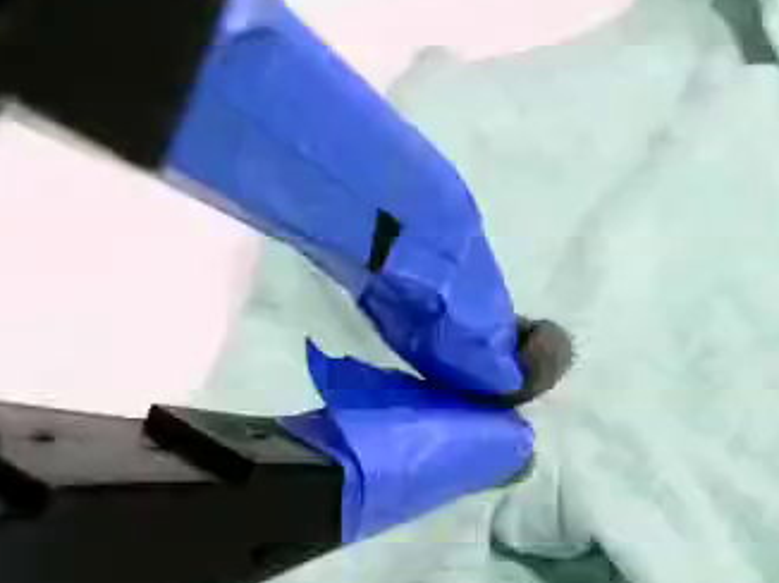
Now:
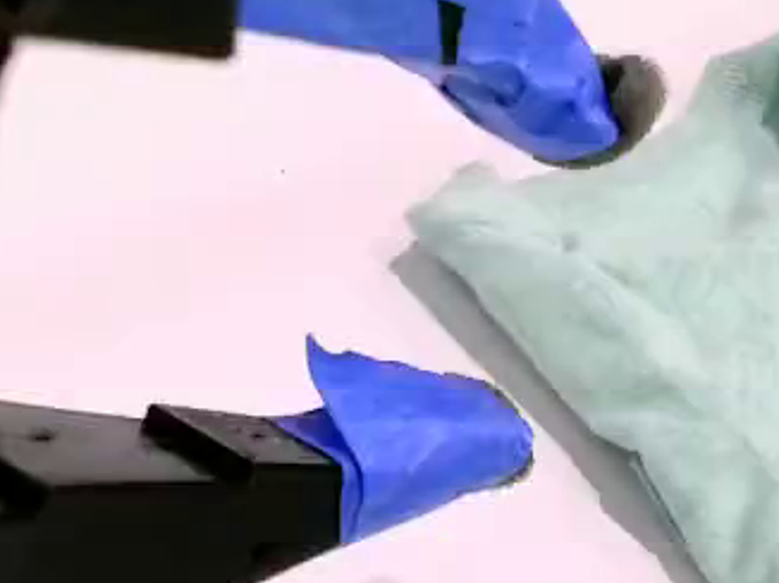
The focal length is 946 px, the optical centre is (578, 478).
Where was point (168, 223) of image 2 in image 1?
[77, 242]
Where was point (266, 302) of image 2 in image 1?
[179, 311]
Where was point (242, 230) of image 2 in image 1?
[150, 245]
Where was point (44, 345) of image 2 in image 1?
out of view
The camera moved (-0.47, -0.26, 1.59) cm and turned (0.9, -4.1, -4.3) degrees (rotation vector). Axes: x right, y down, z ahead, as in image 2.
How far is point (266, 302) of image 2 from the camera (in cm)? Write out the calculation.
In image 1: (179, 311)
Lens distortion: small
Corrected for the turn = (179, 311) rotated by (-0.9, 4.1, 4.3) degrees = (270, 304)
Shift in x = 270 - 266 = 4 px, too small to triangulate
Depth ≈ 16.1 cm
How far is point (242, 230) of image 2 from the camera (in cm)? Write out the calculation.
In image 1: (150, 245)
Lens distortion: small
Corrected for the turn = (150, 245) rotated by (-0.9, 4.1, 4.3) degrees = (248, 239)
Shift in y = 239 - 230 = 9 px, too small to triangulate
Depth ≈ 17.2 cm
